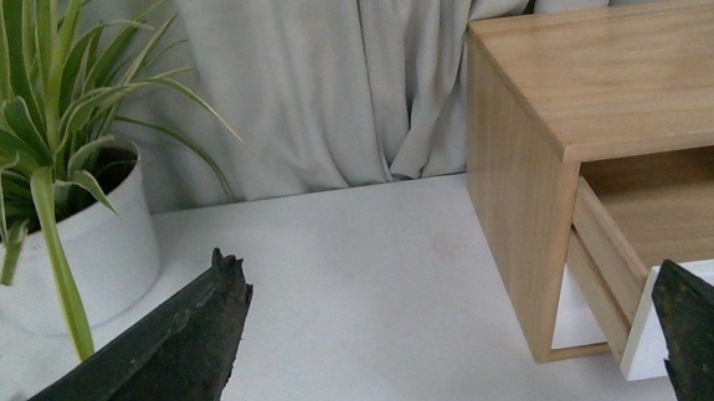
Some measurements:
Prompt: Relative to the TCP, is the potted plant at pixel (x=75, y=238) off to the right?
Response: no

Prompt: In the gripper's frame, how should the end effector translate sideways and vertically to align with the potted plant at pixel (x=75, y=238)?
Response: left: 0.276 metres and down: 0.176 metres

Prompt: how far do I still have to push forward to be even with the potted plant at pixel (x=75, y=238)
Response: approx. 0.250 metres

